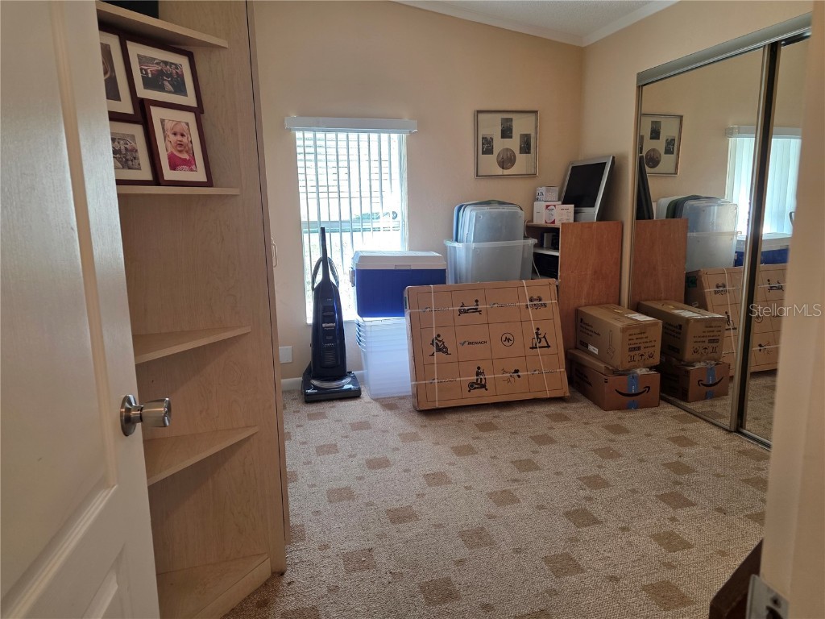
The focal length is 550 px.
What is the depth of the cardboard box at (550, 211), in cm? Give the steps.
Opposite edges: (533, 212), (574, 213)
Physical span ≈ 28.3 cm
Apparent span = √((574 − 533)² + (213 − 212)²) = 41 px
Distance from the camera = focal length × physical span / apparent span = 550 × 28.3 / 41 = 379.6 cm
